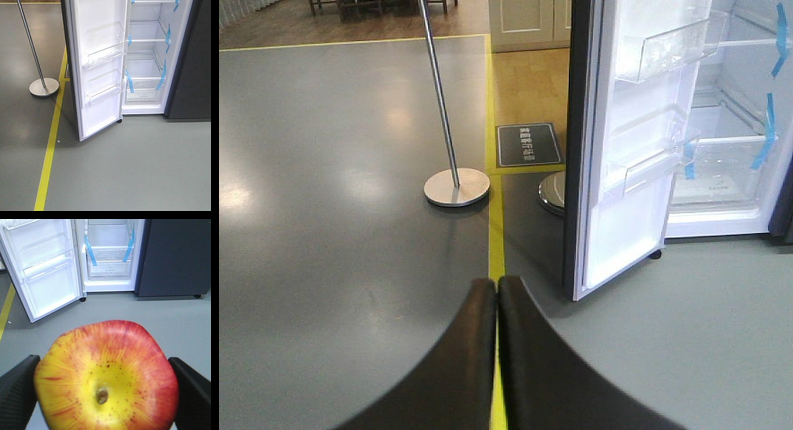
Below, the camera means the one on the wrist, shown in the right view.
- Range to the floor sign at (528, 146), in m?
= 2.129
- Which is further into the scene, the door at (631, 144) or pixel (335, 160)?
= pixel (335, 160)
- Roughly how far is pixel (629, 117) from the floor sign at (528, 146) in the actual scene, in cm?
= 115.1
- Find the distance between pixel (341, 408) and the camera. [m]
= 1.167
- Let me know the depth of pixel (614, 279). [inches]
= 51.2
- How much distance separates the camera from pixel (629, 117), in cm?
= 98.8
